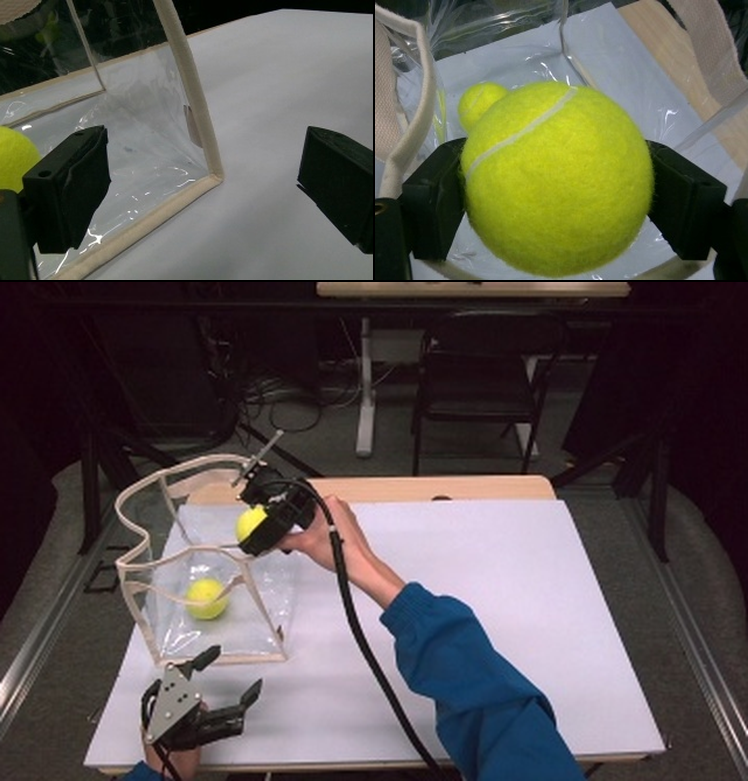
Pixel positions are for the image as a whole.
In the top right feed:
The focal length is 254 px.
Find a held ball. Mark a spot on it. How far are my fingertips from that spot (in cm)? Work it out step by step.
Where the fingertips would meet: pixel (549, 154), depth ≈ 11.2 cm
Held ball: pixel (557, 175), depth ≈ 6.6 cm
Forward = object depth - fingertip depth = 6.6 - 11.2 = -4.6 cm
Right of the fingertips ≈ -0.2 cm
Down from the fingertips ≈ 0.3 cm
Total distance = sqrt(forward^2 + right^2 + down^2) = sqrt((-4.6)^2 + (-0.2)^2 + 0.3^2) = 4.6 cm
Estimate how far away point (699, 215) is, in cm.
6.9
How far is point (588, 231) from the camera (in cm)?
6.7
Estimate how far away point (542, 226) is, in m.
0.07
